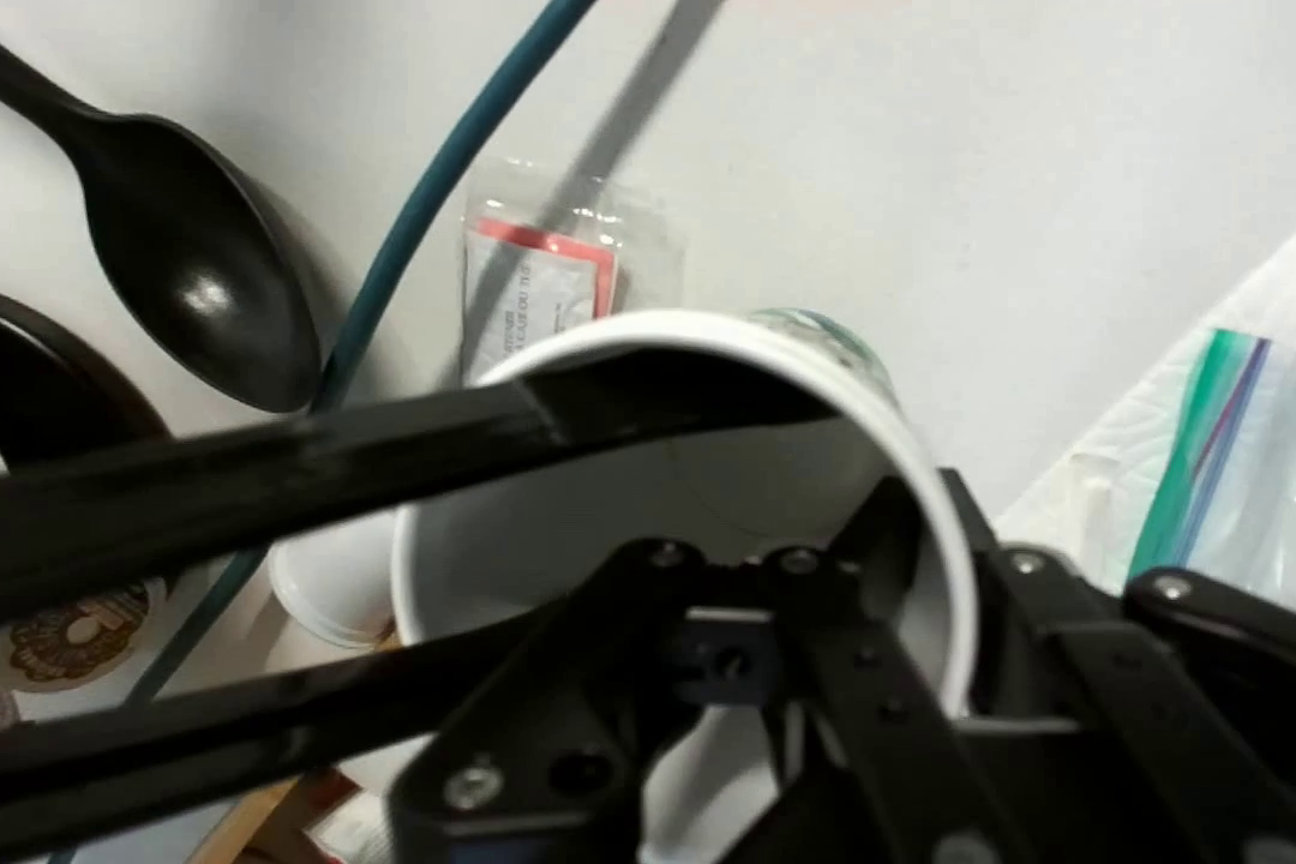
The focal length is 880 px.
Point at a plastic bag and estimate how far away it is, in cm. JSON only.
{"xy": [571, 250], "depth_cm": 27.0}
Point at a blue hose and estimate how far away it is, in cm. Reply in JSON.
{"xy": [448, 169], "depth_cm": 23.6}
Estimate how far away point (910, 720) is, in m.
0.09
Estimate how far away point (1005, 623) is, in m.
0.12
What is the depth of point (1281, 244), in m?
0.24
